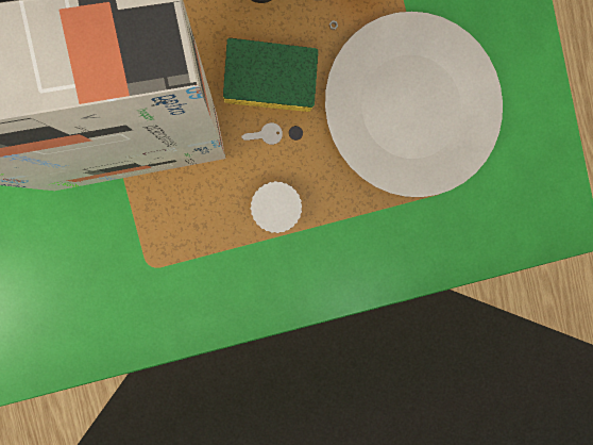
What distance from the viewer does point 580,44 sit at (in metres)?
1.578

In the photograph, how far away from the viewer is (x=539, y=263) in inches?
22.57

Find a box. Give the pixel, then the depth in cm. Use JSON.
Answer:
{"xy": [82, 88], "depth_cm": 20.8}

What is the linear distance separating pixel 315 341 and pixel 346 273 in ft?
1.529

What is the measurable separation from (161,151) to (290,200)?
17.5 cm

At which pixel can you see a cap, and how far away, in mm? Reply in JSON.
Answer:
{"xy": [275, 207], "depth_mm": 504}

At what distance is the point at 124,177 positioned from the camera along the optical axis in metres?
0.501

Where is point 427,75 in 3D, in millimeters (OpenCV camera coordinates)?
(170, -191, 542)

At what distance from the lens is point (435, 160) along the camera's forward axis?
1.785ft

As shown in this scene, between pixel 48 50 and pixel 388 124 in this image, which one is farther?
pixel 388 124

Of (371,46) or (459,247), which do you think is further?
(459,247)

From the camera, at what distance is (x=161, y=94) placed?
0.215m

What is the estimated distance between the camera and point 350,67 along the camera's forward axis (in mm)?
521

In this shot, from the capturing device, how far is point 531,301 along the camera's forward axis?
158.3 centimetres

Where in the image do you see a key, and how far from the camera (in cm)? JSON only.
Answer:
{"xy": [266, 134], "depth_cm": 52.1}

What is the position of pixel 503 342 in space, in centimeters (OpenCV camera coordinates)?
(35.9, 20.7, 74.2)

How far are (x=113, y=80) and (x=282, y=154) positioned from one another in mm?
326

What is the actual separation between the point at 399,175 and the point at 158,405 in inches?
24.49

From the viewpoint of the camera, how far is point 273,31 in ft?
1.710

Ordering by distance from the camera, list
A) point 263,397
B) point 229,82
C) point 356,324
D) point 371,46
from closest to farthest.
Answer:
1. point 229,82
2. point 371,46
3. point 263,397
4. point 356,324
